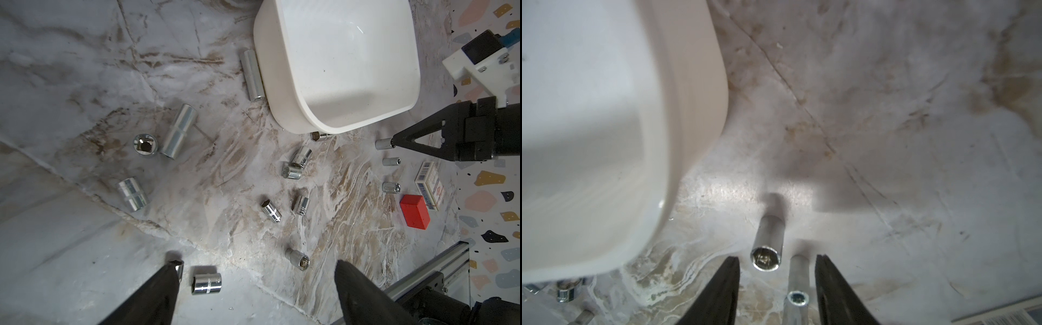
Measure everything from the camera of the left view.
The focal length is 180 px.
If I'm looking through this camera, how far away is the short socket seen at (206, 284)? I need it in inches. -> 6.7 inches
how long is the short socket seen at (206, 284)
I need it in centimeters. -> 2.8 centimeters
